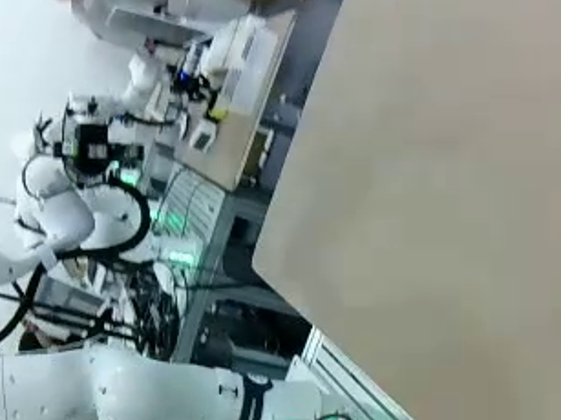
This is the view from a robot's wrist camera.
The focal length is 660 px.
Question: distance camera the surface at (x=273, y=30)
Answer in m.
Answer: Approx. 2.11 m

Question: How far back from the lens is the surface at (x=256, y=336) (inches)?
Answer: Approx. 104 in

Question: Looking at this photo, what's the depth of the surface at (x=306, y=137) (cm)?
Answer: Approx. 118 cm

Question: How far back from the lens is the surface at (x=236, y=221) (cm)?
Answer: Approx. 232 cm

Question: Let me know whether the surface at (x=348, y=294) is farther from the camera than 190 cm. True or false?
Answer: False

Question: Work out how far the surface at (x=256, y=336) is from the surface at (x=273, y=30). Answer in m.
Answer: Approx. 1.23 m

